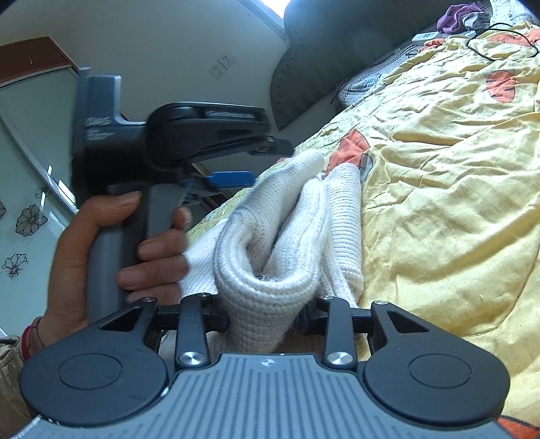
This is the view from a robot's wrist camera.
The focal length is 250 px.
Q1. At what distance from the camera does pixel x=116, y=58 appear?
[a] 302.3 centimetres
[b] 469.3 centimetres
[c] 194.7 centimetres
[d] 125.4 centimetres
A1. d

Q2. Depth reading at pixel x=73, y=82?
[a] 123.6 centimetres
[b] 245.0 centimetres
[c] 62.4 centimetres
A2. a

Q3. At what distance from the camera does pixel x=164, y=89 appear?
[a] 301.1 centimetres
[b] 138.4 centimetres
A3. b

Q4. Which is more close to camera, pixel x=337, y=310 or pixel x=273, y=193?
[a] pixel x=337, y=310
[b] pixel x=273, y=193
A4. a

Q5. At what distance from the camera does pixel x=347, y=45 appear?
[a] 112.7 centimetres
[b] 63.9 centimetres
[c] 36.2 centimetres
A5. a

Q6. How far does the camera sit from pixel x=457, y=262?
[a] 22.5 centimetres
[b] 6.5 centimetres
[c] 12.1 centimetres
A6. c

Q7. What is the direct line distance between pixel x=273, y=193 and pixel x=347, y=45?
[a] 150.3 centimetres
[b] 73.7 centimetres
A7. a

